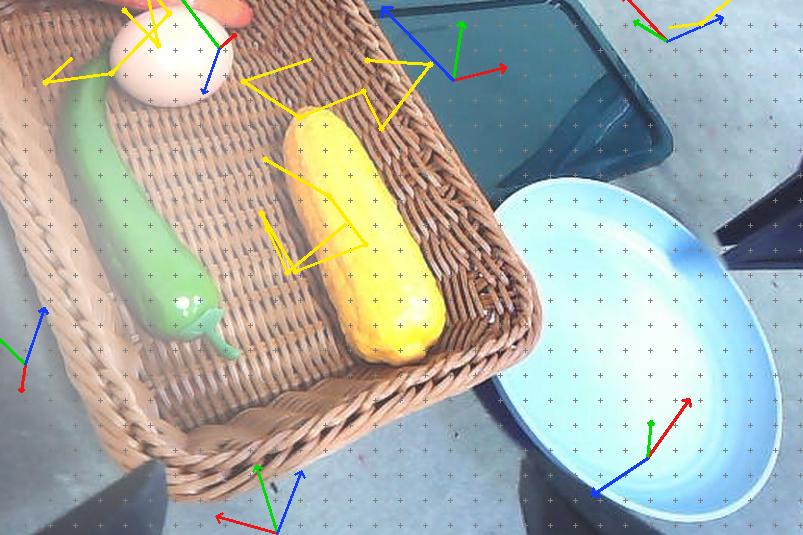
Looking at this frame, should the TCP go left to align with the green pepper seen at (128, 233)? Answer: Yep
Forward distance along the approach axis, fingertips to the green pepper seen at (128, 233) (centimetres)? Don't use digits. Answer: Seventeen centimetres
